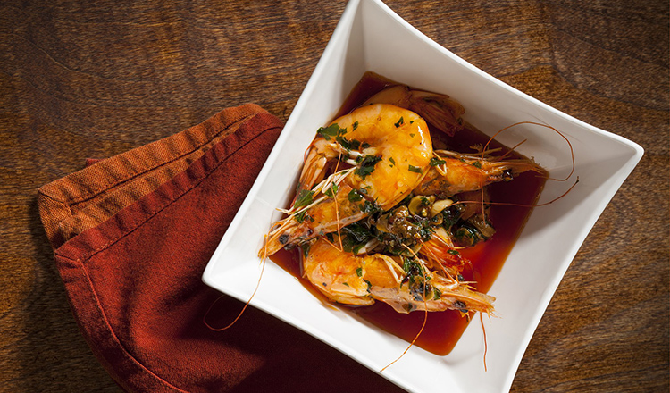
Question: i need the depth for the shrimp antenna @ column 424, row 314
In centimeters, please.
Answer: 32.8 cm.

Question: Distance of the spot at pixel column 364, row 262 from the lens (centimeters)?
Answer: 30.2 cm.

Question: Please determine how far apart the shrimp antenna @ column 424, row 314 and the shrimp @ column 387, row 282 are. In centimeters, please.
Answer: 4.3 cm.

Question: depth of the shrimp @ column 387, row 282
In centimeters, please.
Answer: 30.2 cm.

